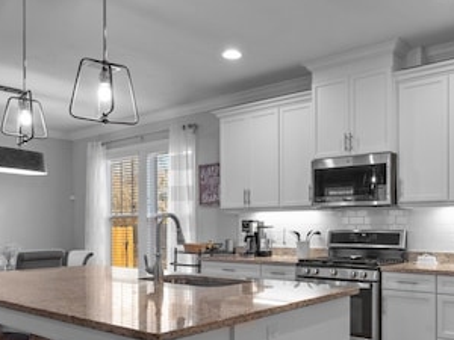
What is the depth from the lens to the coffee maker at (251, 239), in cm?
511.5
